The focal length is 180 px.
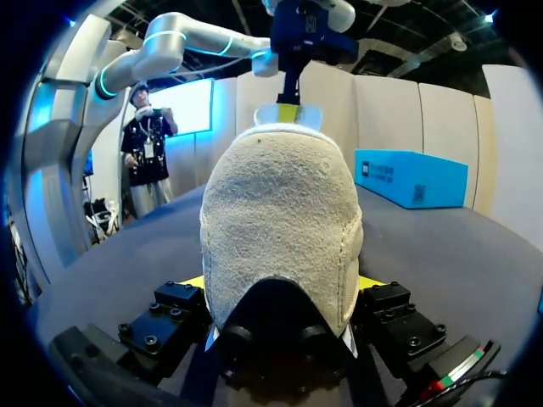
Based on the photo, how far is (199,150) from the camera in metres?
1.798

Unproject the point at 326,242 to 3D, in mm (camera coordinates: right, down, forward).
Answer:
(15, 12, 61)

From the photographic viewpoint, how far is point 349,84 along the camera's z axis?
5.076 ft

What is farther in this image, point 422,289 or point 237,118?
point 237,118

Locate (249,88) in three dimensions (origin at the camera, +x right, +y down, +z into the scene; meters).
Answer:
(-0.369, -1.333, 1.634)

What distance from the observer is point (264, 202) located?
0.060 metres

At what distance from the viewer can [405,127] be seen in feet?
4.921

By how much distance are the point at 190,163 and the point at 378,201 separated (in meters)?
1.976

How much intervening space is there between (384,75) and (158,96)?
484.0 cm

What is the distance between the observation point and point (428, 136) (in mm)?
1397

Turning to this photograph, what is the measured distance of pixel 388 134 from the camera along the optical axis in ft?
5.282

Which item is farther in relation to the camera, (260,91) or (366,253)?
(260,91)

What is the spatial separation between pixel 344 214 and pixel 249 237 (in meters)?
0.035

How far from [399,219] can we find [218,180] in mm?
353

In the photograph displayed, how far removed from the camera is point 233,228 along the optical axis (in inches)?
2.39

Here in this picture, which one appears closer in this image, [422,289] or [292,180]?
[292,180]

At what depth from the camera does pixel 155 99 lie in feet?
4.772

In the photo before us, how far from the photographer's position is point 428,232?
0.773 ft

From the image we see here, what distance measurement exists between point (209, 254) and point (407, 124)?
223.0 centimetres

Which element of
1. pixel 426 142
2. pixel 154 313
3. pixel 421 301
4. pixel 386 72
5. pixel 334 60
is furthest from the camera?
pixel 386 72

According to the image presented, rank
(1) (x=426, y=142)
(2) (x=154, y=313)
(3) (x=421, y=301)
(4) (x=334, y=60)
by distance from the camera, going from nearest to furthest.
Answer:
1. (2) (x=154, y=313)
2. (3) (x=421, y=301)
3. (4) (x=334, y=60)
4. (1) (x=426, y=142)

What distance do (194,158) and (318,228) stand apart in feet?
6.912

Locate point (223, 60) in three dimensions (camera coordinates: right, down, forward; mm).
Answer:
(-1474, -3669, 3099)
